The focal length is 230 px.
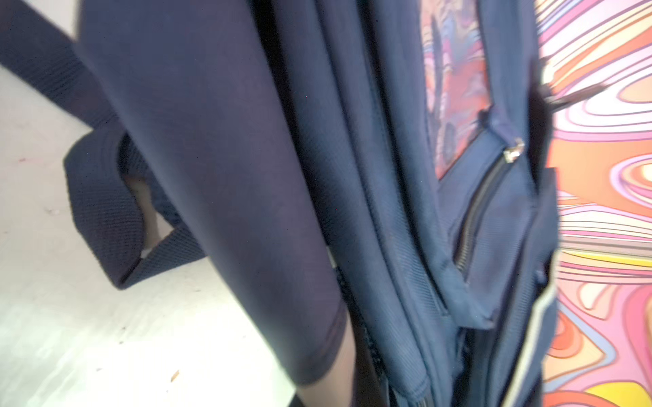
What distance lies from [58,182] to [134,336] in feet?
0.24

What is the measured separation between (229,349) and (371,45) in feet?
0.52

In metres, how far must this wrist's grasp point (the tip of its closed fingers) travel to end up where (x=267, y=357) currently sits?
0.08

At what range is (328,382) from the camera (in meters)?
0.06

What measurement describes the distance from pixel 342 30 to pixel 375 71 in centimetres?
1.6

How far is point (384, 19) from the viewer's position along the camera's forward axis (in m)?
0.07

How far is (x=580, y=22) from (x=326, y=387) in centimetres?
52.2

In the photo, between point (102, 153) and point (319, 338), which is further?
point (102, 153)

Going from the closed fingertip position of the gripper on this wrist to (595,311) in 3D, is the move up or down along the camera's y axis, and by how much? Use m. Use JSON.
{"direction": "down", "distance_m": 0.213}

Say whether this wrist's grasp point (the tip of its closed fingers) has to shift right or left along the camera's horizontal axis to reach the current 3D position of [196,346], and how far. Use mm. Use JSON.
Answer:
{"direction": "left", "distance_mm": 70}

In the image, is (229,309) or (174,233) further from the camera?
(229,309)

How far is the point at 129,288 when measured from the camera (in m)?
0.11

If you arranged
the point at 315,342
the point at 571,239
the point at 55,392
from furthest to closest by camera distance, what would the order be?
the point at 571,239, the point at 55,392, the point at 315,342

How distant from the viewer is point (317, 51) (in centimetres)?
6.5

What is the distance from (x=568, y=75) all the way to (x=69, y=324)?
623 millimetres

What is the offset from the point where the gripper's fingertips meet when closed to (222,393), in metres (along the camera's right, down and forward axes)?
(-0.060, 0.053, 0.035)

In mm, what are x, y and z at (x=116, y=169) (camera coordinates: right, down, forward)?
(-90, -13, 98)

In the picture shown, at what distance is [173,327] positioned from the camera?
0.12 meters

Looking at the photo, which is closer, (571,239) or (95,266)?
(95,266)

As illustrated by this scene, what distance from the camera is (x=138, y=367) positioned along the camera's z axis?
10.9 cm

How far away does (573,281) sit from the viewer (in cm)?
63.1

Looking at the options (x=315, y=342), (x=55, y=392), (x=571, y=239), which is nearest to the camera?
(x=315, y=342)

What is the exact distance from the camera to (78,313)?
0.10 metres

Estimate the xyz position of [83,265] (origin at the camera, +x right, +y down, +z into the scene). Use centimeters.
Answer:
(-10.6, 2.6, 9.9)

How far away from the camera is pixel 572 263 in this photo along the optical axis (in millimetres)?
651

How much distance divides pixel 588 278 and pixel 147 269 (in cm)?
95.6

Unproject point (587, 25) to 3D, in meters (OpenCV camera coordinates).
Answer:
(0.367, -0.230, 0.318)
